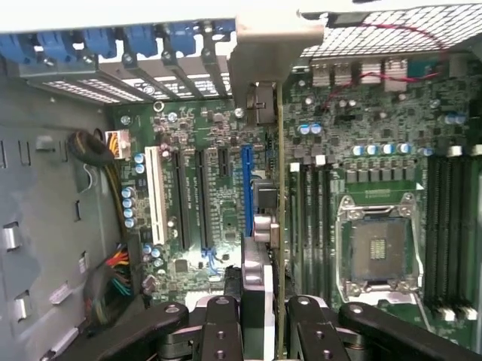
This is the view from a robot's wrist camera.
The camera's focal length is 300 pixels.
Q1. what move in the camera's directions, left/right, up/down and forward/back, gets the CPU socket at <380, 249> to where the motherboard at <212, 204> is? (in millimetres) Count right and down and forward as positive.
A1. (-154, -42, -2)

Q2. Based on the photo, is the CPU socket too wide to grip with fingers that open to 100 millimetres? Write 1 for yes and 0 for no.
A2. 0

